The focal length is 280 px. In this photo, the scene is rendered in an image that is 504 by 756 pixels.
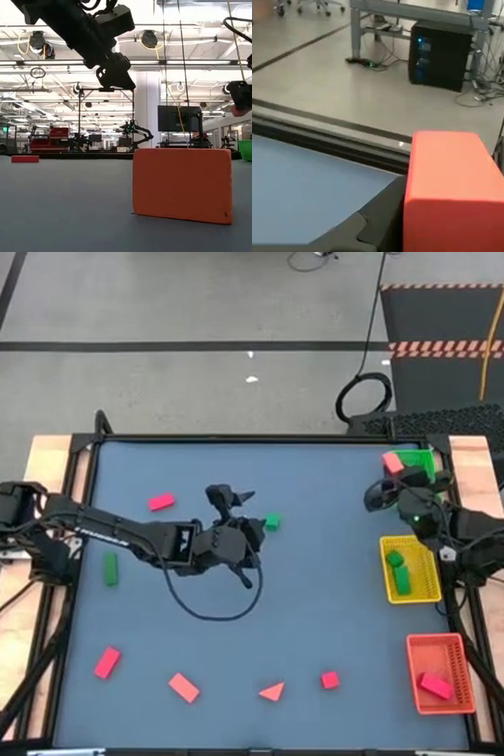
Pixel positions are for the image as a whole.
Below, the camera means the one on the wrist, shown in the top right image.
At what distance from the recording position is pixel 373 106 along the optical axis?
197.8 centimetres

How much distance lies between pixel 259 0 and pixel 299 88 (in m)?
1.664

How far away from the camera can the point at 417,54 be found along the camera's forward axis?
90.38 inches

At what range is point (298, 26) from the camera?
3267 mm

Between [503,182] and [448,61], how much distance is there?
90.23 inches

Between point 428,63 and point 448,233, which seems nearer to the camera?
point 448,233

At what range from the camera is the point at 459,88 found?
233.3 cm

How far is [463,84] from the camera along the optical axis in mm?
2414

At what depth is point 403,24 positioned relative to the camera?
8.427 feet

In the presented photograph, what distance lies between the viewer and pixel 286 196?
282 millimetres

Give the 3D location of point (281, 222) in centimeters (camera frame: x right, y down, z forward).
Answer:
(-8.3, 8.5, 25.6)

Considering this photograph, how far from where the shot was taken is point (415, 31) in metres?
2.201

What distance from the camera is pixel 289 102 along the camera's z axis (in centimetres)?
194.2

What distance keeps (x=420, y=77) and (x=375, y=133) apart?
2.928 ft

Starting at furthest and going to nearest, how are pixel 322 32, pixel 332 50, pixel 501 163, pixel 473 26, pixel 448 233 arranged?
pixel 322 32 → pixel 332 50 → pixel 473 26 → pixel 501 163 → pixel 448 233

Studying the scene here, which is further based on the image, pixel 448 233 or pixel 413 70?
pixel 413 70

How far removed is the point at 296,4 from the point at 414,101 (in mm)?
2572

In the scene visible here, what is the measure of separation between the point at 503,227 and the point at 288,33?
3268mm

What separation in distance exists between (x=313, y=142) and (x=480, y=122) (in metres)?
1.811

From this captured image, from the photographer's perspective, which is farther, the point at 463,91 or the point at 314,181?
the point at 463,91

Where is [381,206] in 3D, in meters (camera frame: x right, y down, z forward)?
(0.001, 0.022, 0.077)

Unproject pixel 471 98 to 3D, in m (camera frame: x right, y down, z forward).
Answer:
(0.767, -0.225, 2.232)

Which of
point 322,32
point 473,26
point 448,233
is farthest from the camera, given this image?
point 322,32
